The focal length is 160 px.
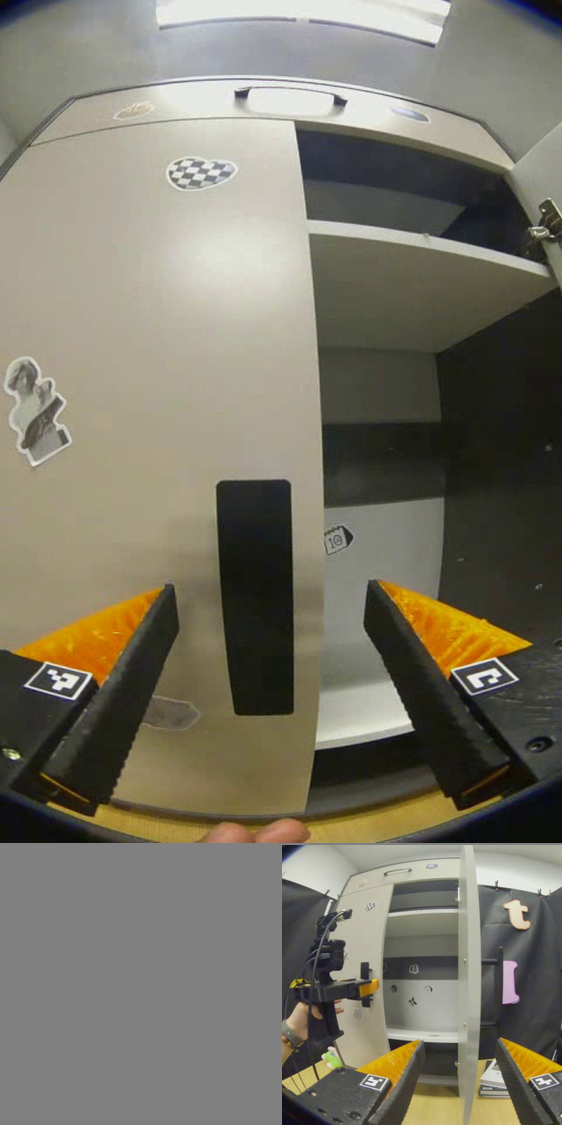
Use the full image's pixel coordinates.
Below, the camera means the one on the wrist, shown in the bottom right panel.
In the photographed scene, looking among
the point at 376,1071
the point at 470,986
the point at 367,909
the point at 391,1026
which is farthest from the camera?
the point at 391,1026

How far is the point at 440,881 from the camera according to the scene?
44.7 cm

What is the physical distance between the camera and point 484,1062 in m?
0.756

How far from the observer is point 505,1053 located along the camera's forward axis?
10.4 cm

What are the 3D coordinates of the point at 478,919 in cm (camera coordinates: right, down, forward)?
(6.8, -9.5, 17.0)

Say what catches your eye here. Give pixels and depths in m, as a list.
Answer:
- handle (365, 970): 0.446 m

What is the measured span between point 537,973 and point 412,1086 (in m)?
1.077

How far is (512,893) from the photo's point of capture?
2.832ft

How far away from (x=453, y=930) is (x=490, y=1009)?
613 millimetres

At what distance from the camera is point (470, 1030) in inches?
7.01

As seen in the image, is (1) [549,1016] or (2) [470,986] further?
(1) [549,1016]

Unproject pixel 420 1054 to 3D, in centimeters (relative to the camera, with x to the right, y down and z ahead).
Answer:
(-0.5, 7.5, 13.5)

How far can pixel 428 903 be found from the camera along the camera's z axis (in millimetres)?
648

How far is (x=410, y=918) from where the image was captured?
0.500 metres

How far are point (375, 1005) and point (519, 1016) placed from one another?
2.930 ft

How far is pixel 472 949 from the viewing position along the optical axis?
17.4 centimetres

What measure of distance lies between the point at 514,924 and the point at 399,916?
831 mm

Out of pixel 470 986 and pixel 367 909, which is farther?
pixel 367 909
